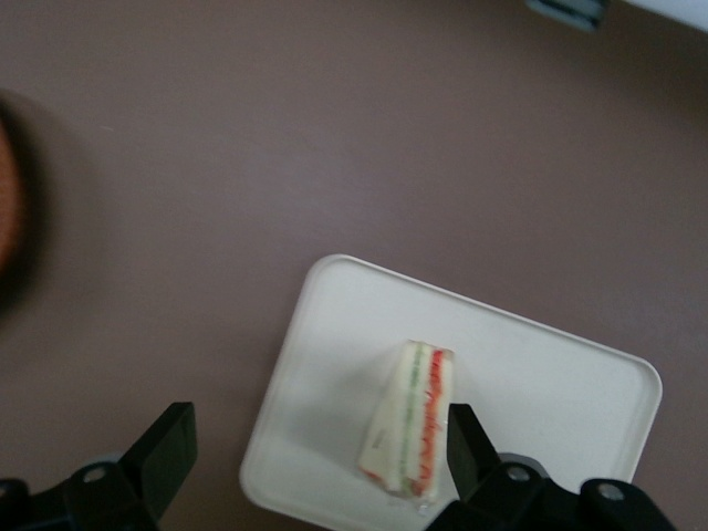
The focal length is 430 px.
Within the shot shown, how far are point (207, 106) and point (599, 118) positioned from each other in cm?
39.8

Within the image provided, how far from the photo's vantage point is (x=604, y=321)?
1.440 feet

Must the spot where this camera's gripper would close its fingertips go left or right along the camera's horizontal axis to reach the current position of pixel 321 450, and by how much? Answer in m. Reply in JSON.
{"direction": "left", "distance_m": 0.024}

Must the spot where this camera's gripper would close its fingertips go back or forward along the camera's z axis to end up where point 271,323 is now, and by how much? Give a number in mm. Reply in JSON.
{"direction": "forward", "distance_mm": 270}

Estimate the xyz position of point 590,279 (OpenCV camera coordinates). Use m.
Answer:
(0.239, 0.008, 0.438)

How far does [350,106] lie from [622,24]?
0.291 meters

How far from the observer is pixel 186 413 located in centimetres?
14.1

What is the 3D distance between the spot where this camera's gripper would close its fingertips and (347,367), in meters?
0.272

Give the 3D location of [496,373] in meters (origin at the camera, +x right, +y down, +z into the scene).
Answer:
(0.142, 0.104, 0.436)

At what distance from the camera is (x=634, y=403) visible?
44.0 cm

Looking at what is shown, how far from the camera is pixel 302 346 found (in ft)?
1.411

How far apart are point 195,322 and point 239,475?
0.531ft

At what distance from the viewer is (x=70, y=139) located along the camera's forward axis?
16.74 inches

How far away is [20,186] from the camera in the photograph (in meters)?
0.384

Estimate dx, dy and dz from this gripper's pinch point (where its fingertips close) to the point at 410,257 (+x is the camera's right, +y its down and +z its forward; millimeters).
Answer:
(67, -67, 271)

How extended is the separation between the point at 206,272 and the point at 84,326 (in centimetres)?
13.4

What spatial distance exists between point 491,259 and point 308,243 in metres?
0.187

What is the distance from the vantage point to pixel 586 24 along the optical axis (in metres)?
0.435

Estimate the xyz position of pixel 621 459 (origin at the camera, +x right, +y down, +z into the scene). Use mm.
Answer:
(273, 194, 440)

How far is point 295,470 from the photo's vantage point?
432 millimetres

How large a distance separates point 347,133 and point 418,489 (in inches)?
13.08

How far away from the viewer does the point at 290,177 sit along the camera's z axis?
0.432 metres
